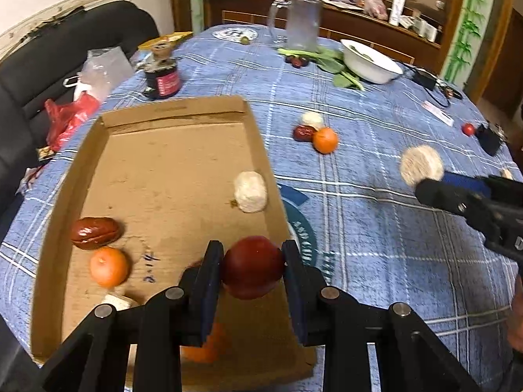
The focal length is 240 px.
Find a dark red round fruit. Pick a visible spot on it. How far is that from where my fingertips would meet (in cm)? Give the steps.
Where the fingertips would meet: pixel (251, 248), depth ≈ 13.1 cm
Dark red round fruit: pixel (252, 267), depth ≈ 10.2 cm
Ahead = object depth − fingertip depth = 10.2 − 13.1 = -2.9 cm
Right of the fingertips ≈ 0.1 cm
Down from the fingertips ≈ 0.2 cm
Straight-line distance = √(ahead² + right² + down²) = √((-2.9)² + 0.1² + 0.2²) = 2.9 cm
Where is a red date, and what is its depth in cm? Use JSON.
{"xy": [95, 233], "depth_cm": 17.3}
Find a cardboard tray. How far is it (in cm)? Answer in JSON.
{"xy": [169, 148], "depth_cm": 28.0}
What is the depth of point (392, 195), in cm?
25.4
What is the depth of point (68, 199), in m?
0.194
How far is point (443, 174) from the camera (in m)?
0.146
